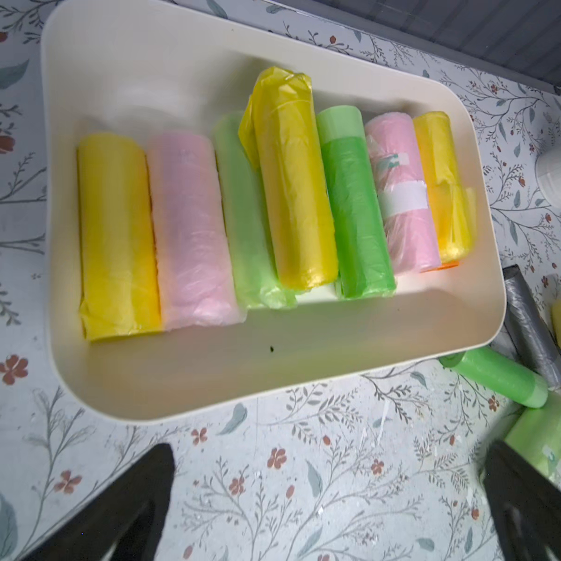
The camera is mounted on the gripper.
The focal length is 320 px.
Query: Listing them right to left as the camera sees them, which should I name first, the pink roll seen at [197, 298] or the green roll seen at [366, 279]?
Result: The green roll
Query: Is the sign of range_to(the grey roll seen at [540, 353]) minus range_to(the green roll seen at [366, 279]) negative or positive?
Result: Positive
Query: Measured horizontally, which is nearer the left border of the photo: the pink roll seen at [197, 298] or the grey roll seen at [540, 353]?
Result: The pink roll
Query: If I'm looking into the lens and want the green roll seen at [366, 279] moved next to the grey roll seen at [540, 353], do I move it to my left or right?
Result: Left
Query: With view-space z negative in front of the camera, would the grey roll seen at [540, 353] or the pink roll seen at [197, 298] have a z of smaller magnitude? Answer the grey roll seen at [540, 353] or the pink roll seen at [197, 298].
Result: The pink roll
